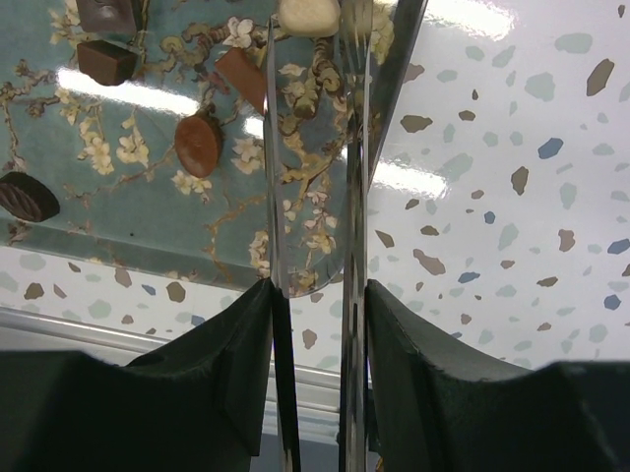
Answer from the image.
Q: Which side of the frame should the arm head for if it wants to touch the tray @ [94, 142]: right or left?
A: Left.
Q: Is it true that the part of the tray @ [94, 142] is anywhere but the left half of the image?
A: No.
